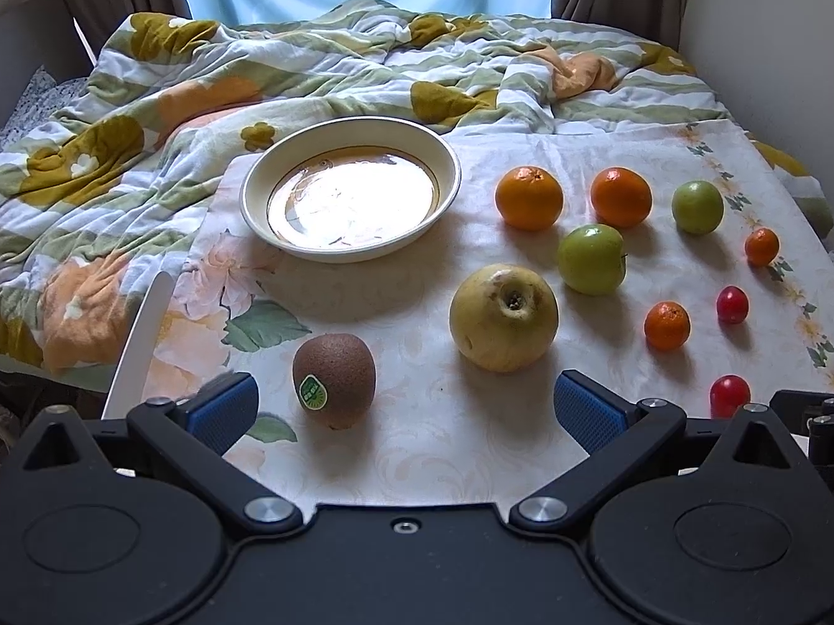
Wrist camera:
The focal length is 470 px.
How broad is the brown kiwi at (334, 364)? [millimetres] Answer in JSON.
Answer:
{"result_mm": 51}
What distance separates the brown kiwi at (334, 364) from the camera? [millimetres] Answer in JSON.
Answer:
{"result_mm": 270}
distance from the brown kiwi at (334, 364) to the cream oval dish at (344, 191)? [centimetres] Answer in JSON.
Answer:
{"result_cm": 20.5}
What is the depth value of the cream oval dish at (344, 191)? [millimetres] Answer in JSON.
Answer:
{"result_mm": 428}
